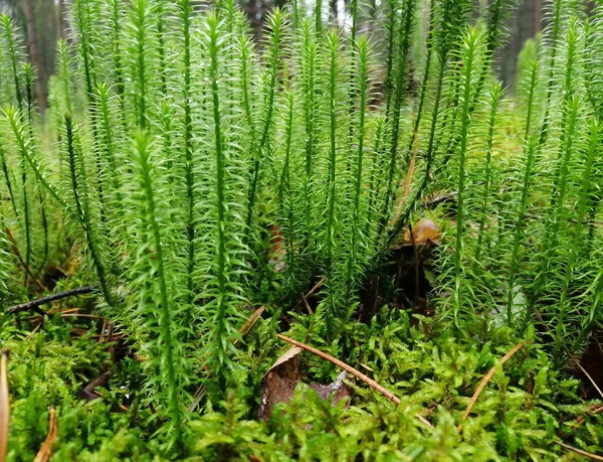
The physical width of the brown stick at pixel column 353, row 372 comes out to 0.2 cm.
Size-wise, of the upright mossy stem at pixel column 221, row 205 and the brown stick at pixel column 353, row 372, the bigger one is the upright mossy stem.
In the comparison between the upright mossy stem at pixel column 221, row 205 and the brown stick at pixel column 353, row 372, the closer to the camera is the upright mossy stem.
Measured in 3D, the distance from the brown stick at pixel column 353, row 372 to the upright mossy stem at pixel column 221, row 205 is 7.9 cm.
